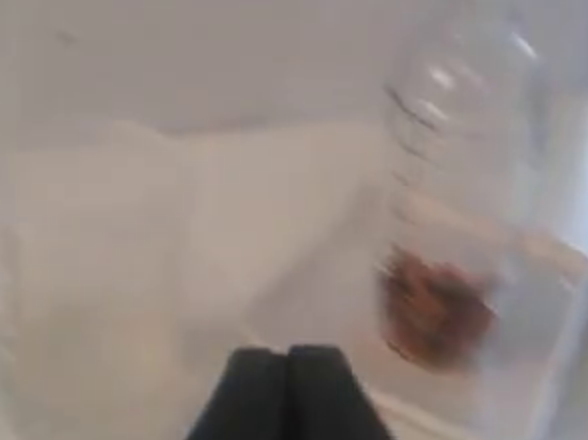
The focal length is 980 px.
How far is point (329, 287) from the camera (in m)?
0.63
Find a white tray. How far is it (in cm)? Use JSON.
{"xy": [493, 405], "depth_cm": 54.3}
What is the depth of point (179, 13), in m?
0.76
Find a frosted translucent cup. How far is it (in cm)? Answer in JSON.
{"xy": [87, 209], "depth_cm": 43.2}
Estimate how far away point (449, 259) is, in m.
0.53
